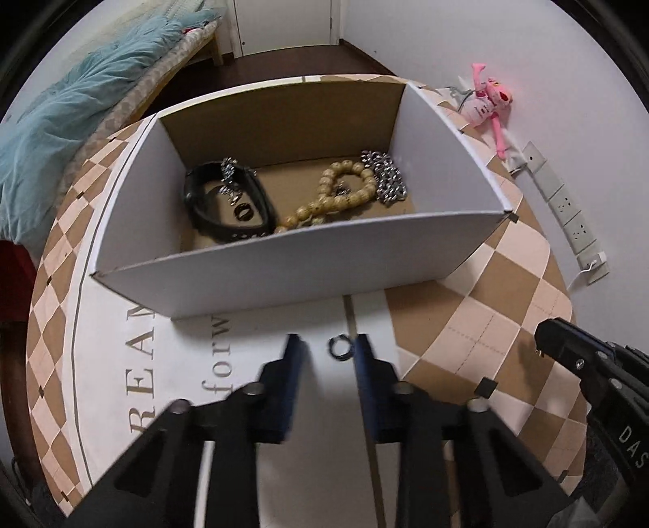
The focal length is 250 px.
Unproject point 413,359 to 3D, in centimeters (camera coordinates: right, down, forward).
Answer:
(4.8, 4.5, 12.6)

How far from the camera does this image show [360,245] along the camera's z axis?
0.088 meters

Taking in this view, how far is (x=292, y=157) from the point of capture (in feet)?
0.576

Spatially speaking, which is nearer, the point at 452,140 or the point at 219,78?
the point at 452,140

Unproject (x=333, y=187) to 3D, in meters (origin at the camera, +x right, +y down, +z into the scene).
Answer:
(0.004, -0.062, 0.167)

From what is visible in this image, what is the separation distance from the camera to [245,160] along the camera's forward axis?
16.8 cm

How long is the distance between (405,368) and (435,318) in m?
0.035

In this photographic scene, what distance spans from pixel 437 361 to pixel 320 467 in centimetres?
8.6

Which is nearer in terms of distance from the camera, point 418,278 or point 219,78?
point 418,278

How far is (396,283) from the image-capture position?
0.445ft

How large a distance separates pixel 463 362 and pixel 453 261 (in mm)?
60

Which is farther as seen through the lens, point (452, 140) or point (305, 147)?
point (305, 147)

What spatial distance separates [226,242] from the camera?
0.146 metres

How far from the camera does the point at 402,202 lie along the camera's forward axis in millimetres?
166

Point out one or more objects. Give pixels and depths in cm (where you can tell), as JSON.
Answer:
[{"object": "box", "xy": [284, 263], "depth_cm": 9.0}, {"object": "dark ring", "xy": [340, 348]}]

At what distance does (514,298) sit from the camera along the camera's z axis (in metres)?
0.139

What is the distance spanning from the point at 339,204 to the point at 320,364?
0.094 m

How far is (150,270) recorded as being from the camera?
0.073 meters
